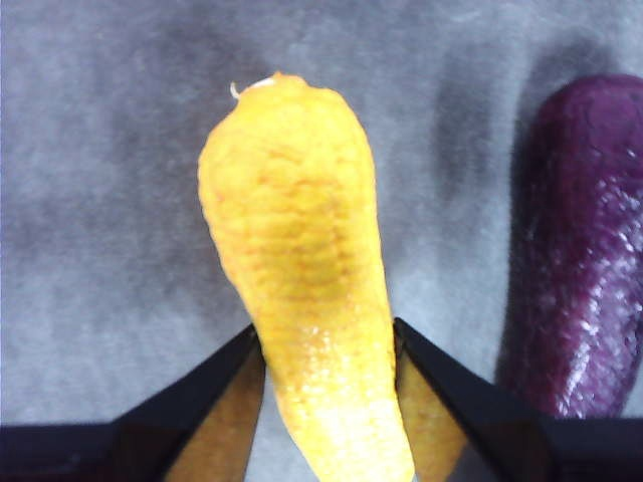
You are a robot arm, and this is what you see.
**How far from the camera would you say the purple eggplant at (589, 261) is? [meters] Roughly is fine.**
0.13 m or so.

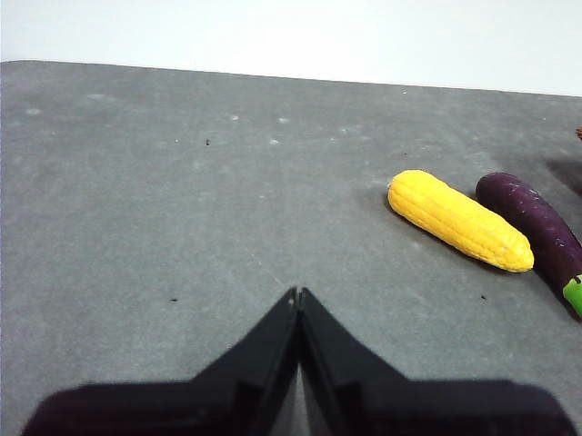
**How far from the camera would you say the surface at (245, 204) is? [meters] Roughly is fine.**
0.38 m or so.

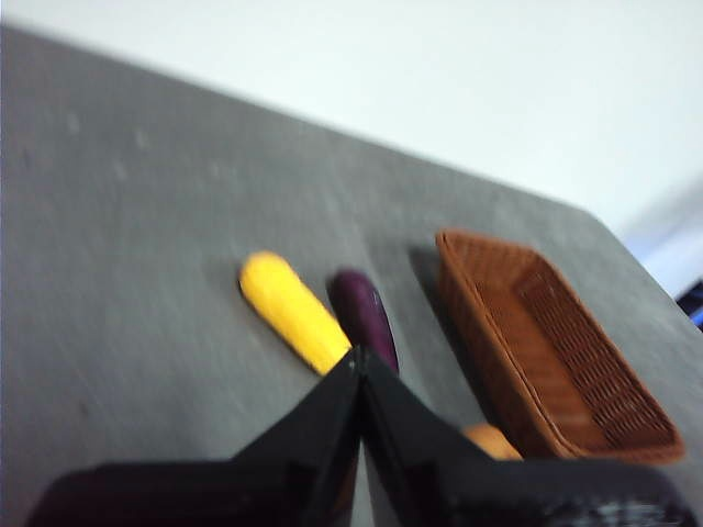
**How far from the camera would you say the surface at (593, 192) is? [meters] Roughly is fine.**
1.07 m or so.

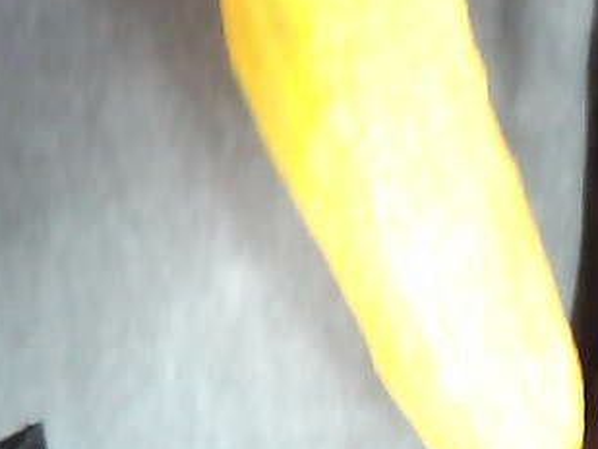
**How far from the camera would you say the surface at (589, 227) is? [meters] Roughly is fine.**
0.22 m or so.

